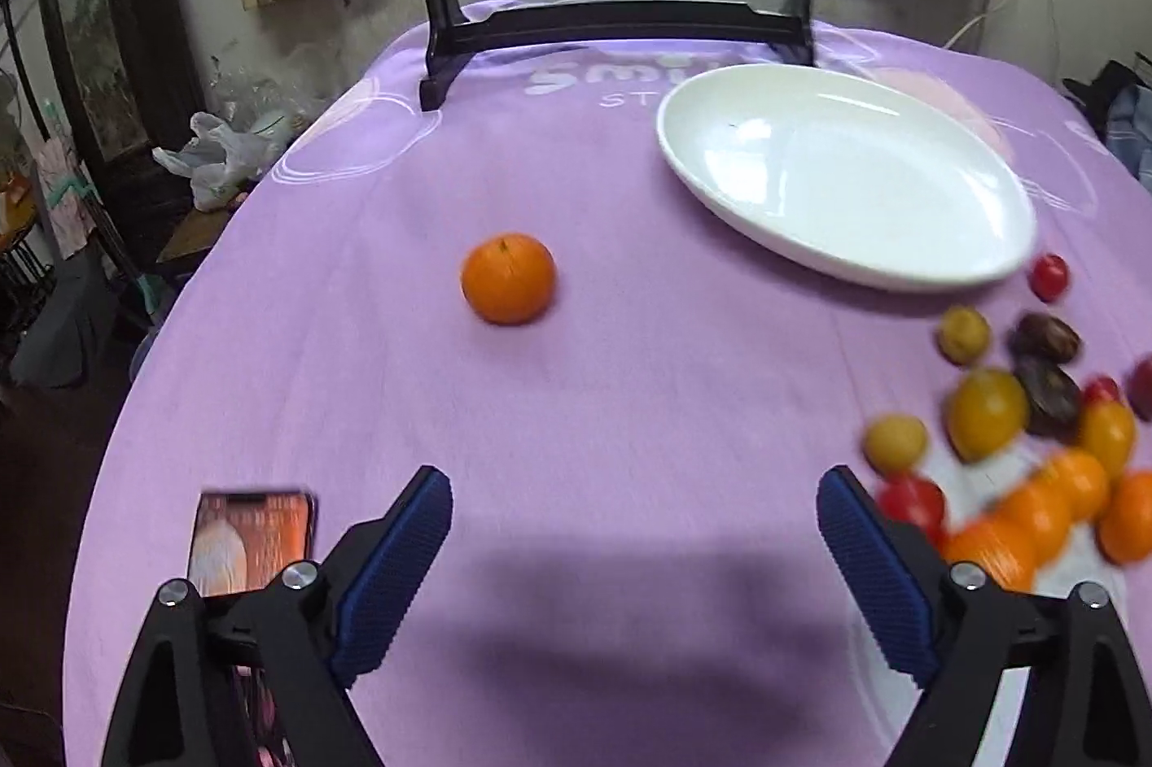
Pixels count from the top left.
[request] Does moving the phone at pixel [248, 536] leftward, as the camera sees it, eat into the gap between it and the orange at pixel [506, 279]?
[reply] No
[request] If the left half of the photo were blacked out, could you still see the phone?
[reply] No
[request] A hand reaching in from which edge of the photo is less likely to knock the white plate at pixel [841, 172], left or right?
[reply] Left
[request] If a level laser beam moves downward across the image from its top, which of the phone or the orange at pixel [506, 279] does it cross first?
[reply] The orange
